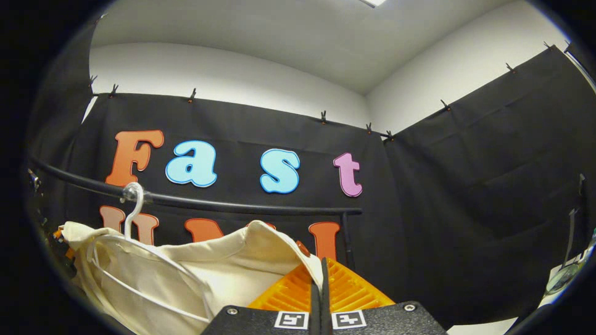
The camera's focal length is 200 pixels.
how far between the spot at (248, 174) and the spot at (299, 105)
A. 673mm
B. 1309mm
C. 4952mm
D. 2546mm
B
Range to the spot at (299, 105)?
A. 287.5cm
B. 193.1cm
B
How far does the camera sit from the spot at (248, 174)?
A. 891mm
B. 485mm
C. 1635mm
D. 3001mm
A
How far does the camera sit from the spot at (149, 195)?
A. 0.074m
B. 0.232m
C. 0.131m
B
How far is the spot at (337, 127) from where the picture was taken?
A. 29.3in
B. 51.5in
B
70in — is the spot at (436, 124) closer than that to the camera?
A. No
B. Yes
B
